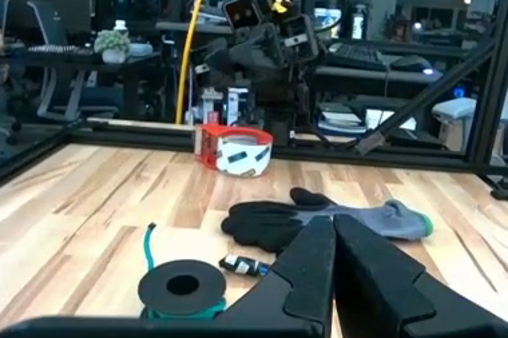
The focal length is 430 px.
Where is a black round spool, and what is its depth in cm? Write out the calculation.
Pixel: (181, 287)
Endpoints: (138, 289), (225, 289)
Span in pixels = 225 - 138 = 87 px
Actual span ~ 6.7 cm
Distance from the camera = focal length * actual span / span in pixels = 430 * 6.7 / 87 = 33.1 cm
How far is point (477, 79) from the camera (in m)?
0.748
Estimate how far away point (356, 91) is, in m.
1.121
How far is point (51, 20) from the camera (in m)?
2.640
